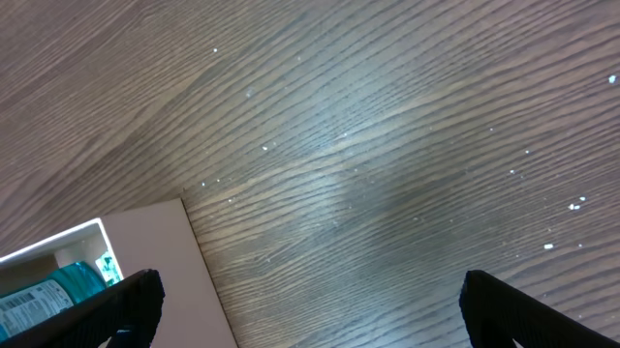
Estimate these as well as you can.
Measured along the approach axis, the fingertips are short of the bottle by 0.177 m.
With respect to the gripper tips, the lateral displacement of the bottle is 0.248 m to the left.
